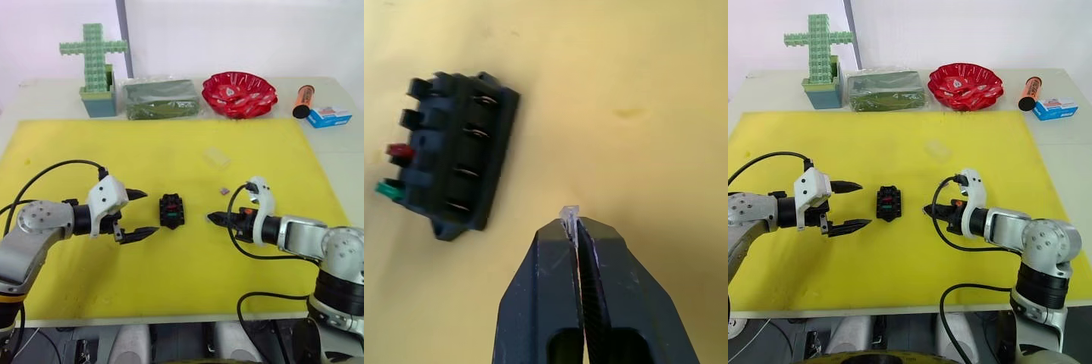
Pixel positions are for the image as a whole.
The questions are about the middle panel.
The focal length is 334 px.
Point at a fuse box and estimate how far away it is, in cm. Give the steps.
Location: (456, 153)
Edge pixels: (428, 218), (467, 77)
Size in pixels = √((467 − 428)² + (218 − 77)²) = 146 px
True size ≈ 6.3 cm
Depth = focal length × true size / size in pixels = 334 × 6.3 / 146 = 14.4 cm
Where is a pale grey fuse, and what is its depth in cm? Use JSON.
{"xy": [569, 215], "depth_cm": 10.6}
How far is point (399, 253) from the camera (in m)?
0.20
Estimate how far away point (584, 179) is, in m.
0.12
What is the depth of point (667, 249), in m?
0.09
